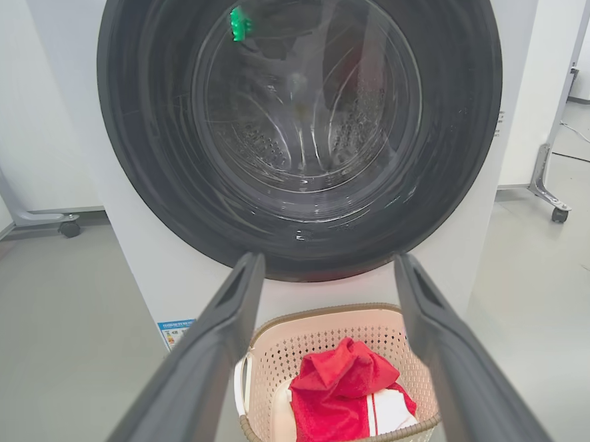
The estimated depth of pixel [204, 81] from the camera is 15.5 inches.
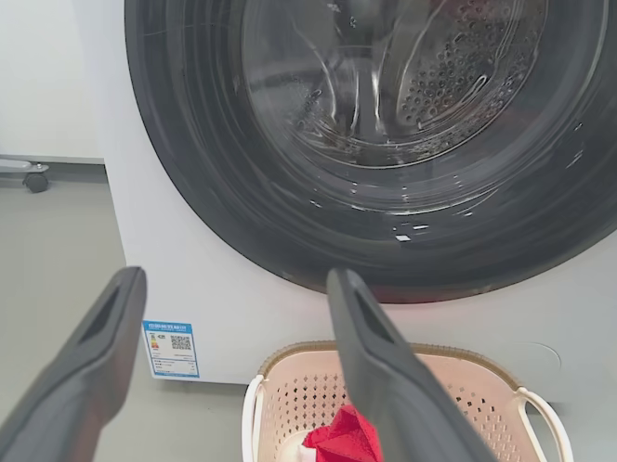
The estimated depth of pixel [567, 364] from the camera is 22.0 inches.
